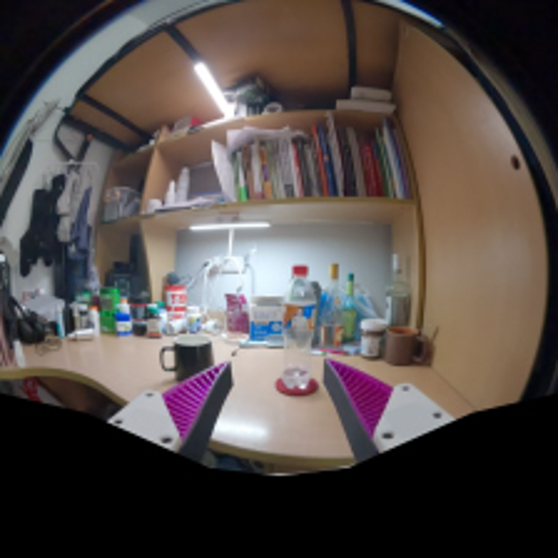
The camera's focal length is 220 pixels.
Question: I need to know which of point (x=272, y=135) and the wooden desk seen at (x=275, y=419) is farther from the camera.
Answer: point (x=272, y=135)

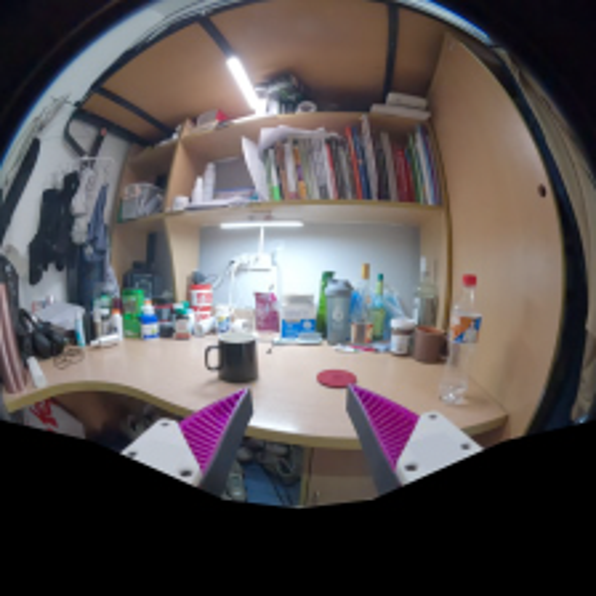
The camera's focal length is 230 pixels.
Question: I need to know which of point (x=198, y=248) and the red round coaster seen at (x=336, y=384) is farther from the camera.
Answer: point (x=198, y=248)

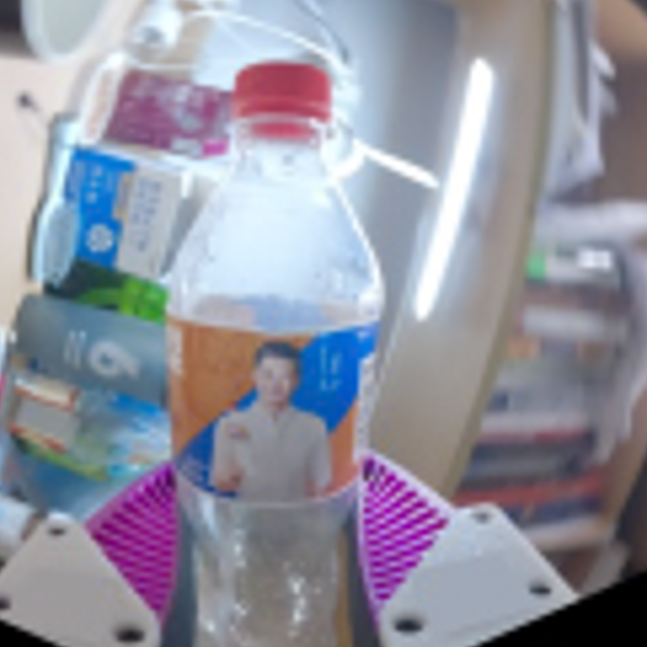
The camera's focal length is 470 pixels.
Question: I need to know which of point (x=478, y=157) and point (x=93, y=355) is farther from the camera.
Answer: point (x=478, y=157)

